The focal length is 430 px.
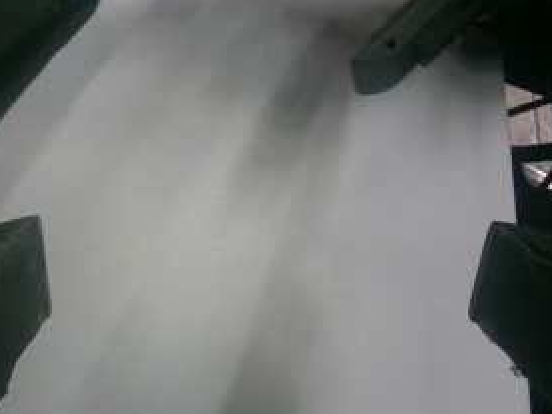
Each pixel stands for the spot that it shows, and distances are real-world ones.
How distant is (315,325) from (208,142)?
3.30 inches

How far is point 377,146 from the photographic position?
21.5 cm

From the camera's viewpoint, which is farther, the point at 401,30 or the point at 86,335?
the point at 401,30

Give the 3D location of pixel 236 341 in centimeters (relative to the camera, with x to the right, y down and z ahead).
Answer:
(-1.3, 4.3, 13.5)

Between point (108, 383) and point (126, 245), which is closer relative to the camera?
point (108, 383)

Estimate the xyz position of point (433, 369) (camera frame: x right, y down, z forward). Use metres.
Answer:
(0.054, 0.057, 0.158)

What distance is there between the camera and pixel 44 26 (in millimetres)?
170

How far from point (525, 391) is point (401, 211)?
0.080m

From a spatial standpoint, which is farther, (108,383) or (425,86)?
(425,86)

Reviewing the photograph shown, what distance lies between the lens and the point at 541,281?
0.255 ft

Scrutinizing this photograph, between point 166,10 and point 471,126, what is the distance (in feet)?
0.571

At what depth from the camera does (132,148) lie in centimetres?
16.2

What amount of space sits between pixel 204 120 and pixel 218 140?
0.038ft

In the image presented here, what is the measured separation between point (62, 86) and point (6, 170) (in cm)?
4.5

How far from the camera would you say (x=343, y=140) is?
0.208 meters

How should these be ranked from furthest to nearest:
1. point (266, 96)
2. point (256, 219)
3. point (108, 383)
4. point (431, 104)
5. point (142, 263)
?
point (431, 104), point (266, 96), point (256, 219), point (142, 263), point (108, 383)

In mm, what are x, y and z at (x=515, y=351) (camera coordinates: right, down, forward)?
(42, 26, 82)

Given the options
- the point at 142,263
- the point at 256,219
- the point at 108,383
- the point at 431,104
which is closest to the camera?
the point at 108,383

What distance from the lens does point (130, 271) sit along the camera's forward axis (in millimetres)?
135

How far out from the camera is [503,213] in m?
0.221

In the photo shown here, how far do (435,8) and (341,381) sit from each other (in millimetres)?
121

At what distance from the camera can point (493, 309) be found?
3.42 inches

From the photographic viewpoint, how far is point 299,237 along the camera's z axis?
16.8 centimetres
